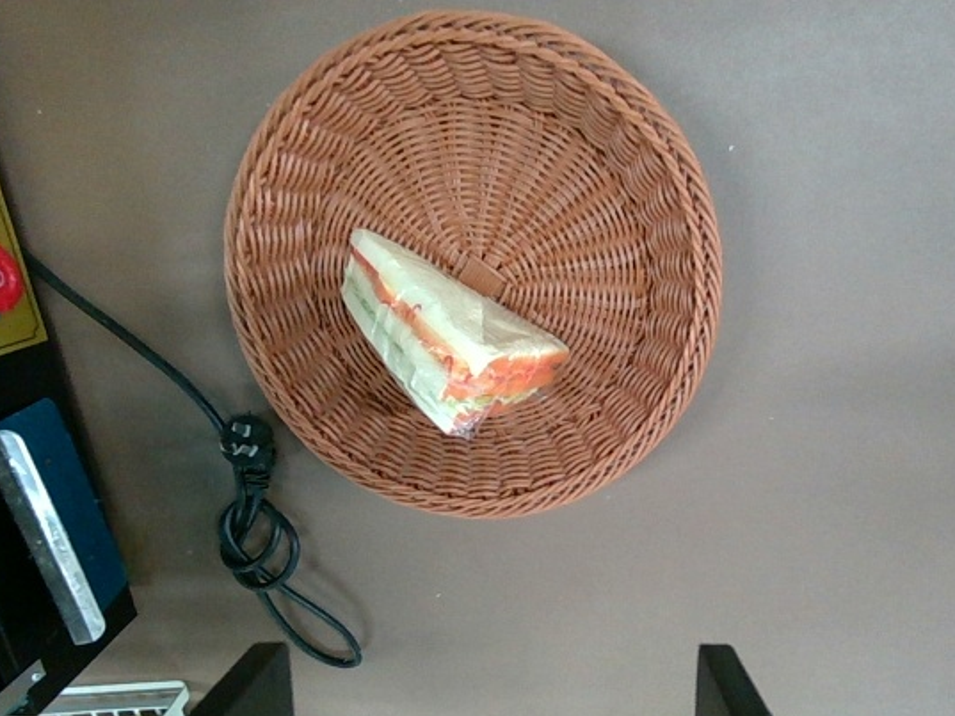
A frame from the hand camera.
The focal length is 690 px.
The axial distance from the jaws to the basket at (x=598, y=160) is 11.3 inches.
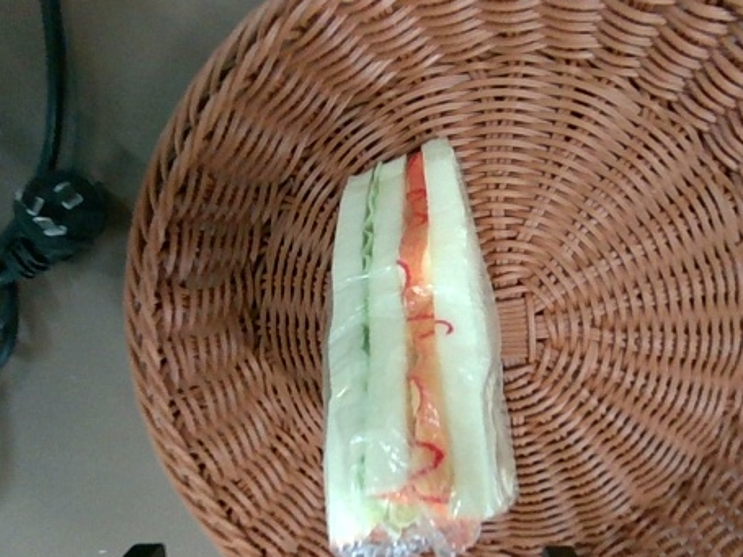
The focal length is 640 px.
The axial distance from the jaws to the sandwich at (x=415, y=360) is 1.7 inches.
